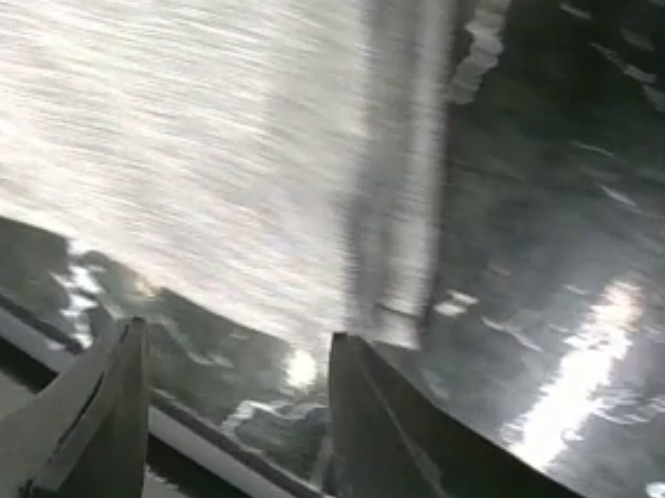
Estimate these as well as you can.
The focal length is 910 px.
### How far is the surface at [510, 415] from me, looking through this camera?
Depth: 193 millimeters.

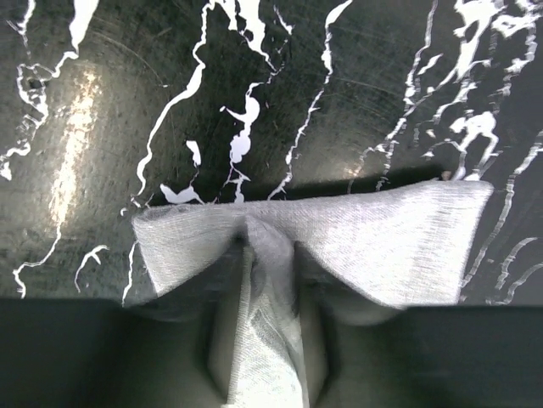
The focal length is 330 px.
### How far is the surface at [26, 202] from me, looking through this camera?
Depth: 135 millimeters.

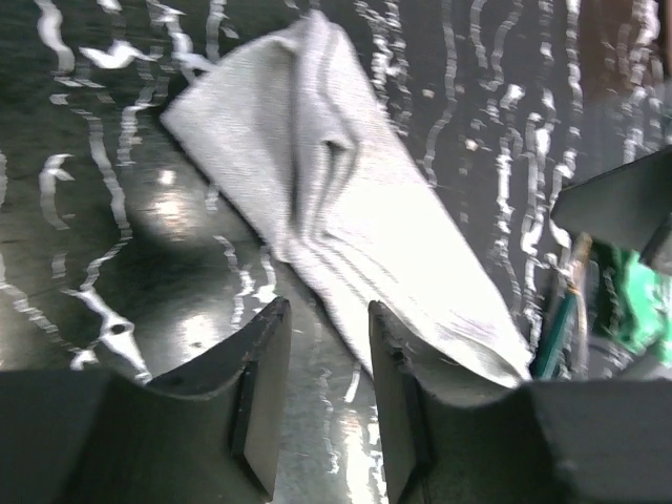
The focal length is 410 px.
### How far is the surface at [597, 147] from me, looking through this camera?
Depth: 351 millimeters.

